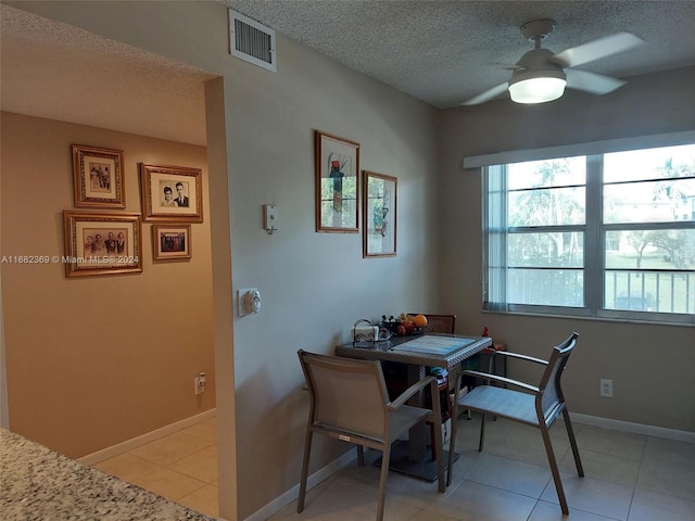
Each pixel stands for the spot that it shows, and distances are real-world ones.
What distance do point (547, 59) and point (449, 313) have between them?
7.06 ft

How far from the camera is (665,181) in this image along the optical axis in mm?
3152

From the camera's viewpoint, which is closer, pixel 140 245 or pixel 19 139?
pixel 19 139

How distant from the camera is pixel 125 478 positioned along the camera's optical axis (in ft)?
9.41

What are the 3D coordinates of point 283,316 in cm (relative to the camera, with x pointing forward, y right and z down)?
(246, -33, 29)

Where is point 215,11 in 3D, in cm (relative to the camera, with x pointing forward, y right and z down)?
(207, -57, -108)

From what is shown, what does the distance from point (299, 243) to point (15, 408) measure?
1.88 meters

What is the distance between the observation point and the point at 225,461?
7.38 feet

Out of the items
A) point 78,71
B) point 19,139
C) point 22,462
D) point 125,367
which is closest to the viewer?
point 22,462

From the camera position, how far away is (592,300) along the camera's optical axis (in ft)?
11.2

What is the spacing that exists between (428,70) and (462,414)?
2499 mm

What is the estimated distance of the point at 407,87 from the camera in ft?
11.0

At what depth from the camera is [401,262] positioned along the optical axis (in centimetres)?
349

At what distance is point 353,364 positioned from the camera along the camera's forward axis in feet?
6.88

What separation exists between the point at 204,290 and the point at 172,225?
22.8 inches

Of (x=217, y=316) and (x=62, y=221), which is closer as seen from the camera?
(x=217, y=316)

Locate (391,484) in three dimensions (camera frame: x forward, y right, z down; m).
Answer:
(2.63, 0.24, 1.24)

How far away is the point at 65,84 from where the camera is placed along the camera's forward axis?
228 centimetres

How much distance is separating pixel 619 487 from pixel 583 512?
1.23 feet

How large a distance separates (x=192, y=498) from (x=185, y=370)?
47.7 inches

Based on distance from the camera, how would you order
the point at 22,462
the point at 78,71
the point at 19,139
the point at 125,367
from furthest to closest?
1. the point at 125,367
2. the point at 19,139
3. the point at 78,71
4. the point at 22,462

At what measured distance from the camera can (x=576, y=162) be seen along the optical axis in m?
3.42

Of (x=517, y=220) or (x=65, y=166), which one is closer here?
(x=65, y=166)
